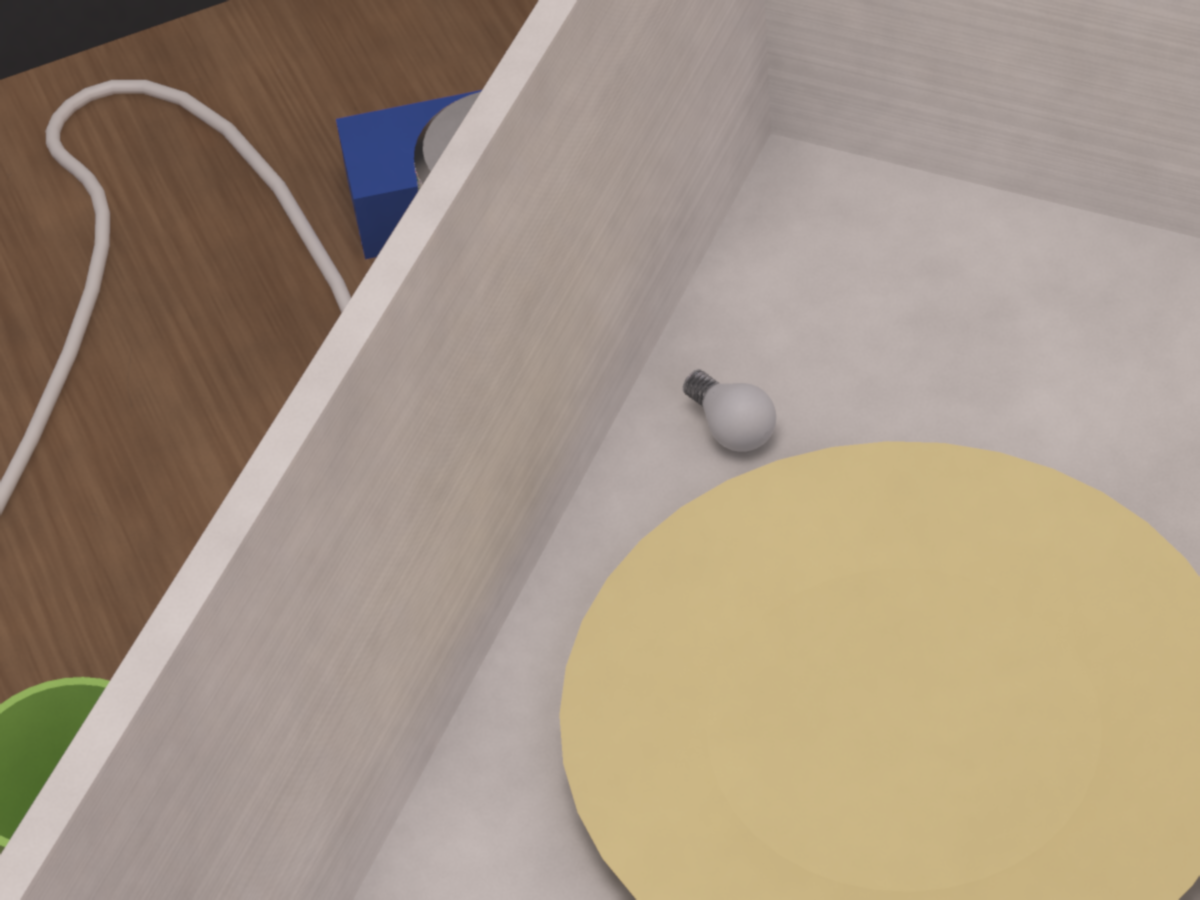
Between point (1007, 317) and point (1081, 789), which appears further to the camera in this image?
point (1007, 317)

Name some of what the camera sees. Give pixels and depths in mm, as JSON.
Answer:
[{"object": "bulb", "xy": [733, 411], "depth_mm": 1233}]

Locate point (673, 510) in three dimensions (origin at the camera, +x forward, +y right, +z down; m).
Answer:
(1.235, 0.028, 0.023)

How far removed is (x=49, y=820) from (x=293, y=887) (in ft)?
0.614

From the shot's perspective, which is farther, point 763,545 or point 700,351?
point 700,351

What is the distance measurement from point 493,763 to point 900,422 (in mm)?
220

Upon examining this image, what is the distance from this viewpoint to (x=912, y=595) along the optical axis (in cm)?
119.5

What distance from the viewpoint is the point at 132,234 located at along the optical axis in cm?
135.8

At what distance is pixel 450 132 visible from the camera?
47.52 inches

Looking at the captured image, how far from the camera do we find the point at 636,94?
1189mm

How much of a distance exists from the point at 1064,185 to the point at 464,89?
0.269 m

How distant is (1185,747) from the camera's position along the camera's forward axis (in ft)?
3.716

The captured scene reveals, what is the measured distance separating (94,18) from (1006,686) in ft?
2.075

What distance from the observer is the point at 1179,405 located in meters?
1.250

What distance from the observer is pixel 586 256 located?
118.4 centimetres

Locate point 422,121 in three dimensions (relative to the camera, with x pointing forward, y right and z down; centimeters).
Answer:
(133.7, -7.4, -13.7)

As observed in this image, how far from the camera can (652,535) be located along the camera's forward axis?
1.207 metres

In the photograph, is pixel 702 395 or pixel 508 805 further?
pixel 702 395
